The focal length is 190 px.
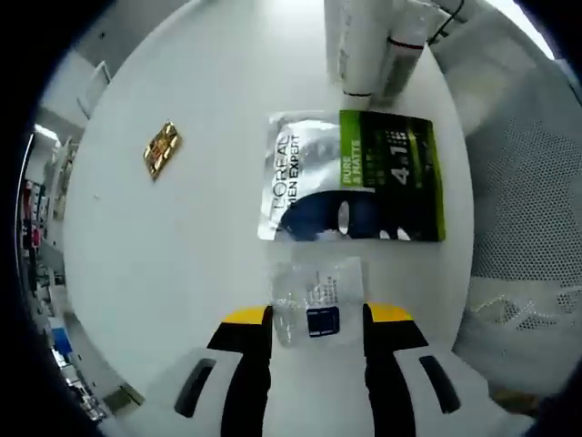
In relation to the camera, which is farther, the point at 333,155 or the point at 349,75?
the point at 333,155

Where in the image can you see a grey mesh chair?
[518,228]

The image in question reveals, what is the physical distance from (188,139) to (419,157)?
0.237 metres

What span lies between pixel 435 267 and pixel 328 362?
12.5 cm

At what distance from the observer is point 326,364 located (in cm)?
13.8

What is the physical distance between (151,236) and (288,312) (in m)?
0.179

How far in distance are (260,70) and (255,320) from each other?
0.246 metres

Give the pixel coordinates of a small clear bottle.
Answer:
[316,289]

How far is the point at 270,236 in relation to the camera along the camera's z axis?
5.94 inches

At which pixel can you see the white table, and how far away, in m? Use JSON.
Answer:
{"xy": [182, 237], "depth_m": 0.161}

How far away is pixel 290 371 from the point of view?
141mm

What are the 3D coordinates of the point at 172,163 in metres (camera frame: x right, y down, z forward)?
(-0.156, -0.068, 0.171)

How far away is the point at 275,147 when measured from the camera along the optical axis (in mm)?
158

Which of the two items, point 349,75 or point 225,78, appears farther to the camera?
point 225,78

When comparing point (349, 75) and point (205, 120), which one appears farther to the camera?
point (205, 120)

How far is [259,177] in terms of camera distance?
0.157 metres

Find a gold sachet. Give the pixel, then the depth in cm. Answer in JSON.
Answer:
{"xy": [161, 148], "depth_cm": 17.4}

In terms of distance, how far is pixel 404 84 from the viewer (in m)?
0.114

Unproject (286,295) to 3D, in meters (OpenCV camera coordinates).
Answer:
(-0.016, 0.051, 0.129)

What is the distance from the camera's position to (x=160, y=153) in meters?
0.174

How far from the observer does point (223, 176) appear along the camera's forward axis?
161mm
